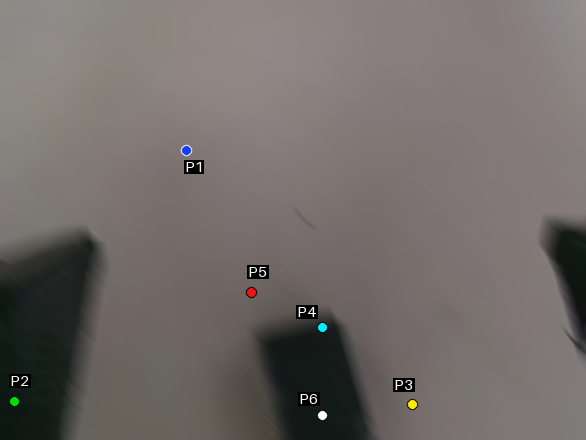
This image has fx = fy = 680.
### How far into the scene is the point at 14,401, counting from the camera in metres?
roughly 0.070 m

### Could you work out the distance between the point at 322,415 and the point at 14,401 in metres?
roughly 0.055 m

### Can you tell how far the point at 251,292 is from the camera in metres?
roughly 0.124 m

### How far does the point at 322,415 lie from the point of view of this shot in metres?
roughly 0.112 m

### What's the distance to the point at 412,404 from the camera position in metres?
roughly 0.117 m

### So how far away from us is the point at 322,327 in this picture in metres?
roughly 0.120 m

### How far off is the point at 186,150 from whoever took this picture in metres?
roughly 0.133 m

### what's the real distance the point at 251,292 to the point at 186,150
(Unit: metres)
roughly 0.032 m

